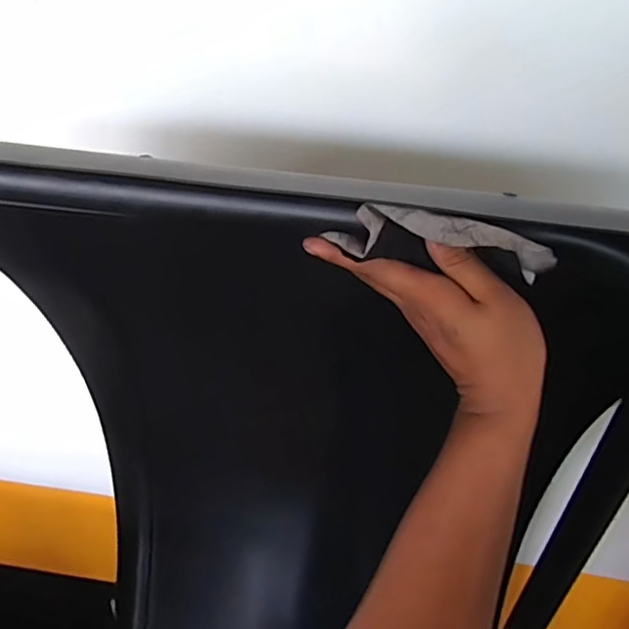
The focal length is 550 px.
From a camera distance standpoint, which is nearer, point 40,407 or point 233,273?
point 233,273

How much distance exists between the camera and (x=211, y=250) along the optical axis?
2.726 feet

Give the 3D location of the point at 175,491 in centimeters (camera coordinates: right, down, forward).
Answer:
(-23.1, 29.4, 91.4)

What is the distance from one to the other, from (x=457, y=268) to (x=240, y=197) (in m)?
0.144

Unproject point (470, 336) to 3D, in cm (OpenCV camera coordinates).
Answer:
(9.2, 1.3, 32.7)

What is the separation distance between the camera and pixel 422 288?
1.102 ft

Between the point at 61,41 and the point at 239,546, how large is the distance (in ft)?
2.936

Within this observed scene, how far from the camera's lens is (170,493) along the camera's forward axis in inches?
35.98

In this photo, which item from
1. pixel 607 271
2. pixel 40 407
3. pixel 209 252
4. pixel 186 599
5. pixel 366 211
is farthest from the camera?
pixel 40 407

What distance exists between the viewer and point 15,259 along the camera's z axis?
49.5cm

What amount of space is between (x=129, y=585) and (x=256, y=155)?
70.9 cm

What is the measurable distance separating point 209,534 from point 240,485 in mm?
99

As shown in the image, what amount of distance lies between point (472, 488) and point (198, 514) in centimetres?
71.1

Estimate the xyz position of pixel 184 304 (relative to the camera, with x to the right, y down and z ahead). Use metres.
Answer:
(-0.202, -0.016, 0.856)

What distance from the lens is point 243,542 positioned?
95.7 centimetres

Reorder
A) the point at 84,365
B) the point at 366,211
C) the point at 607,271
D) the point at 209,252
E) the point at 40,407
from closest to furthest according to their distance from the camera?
the point at 366,211
the point at 607,271
the point at 84,365
the point at 209,252
the point at 40,407

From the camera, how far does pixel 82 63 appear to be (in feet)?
3.044

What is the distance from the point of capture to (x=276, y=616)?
96.2 centimetres

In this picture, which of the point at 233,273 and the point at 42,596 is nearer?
the point at 233,273

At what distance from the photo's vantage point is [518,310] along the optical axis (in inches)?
12.84

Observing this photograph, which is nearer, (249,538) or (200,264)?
(200,264)

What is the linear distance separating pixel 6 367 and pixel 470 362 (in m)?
1.212

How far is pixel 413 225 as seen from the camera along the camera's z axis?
1.054 ft
